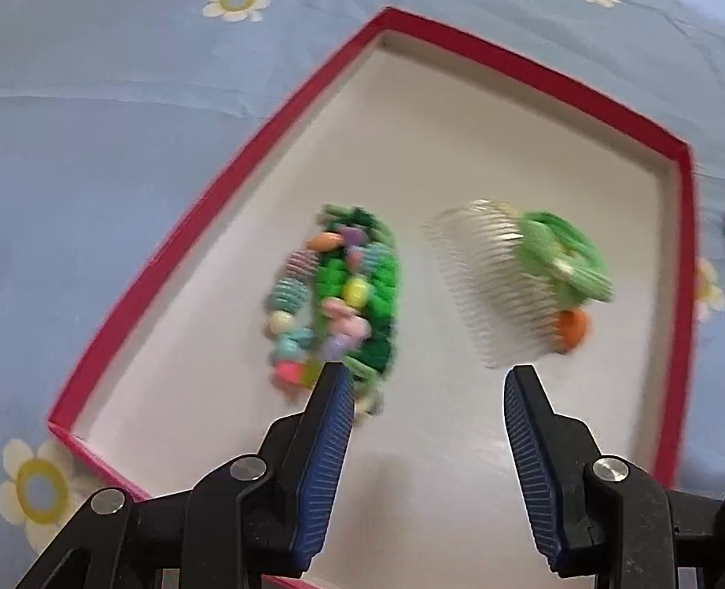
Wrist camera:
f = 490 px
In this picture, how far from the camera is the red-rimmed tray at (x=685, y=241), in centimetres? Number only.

21.3

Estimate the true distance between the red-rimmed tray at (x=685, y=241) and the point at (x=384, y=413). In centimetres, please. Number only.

17.9

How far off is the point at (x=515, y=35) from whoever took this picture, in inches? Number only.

11.8

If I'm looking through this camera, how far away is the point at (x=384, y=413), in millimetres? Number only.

182

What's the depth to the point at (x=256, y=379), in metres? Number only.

0.183

